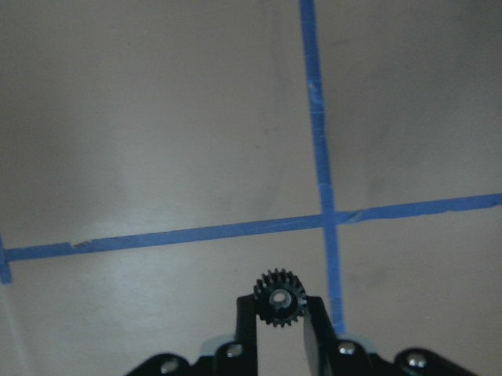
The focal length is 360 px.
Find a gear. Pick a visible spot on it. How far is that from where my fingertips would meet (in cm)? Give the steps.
Where the fingertips would meet: at (279, 319), depth ≈ 16.0 cm
Gear: at (279, 291), depth ≈ 15.1 cm
Forward = object depth − fingertip depth = 15.1 − 16.0 = -0.9 cm
Right of the fingertips ≈ -0.1 cm
Down from the fingertips ≈ -1.5 cm
Total distance = √(forward² + right² + down²) = √((-0.9)² + (-0.1)² + (-1.5)²) = 1.8 cm
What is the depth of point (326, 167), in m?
0.259
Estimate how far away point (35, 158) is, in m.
0.257
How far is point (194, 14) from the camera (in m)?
0.237
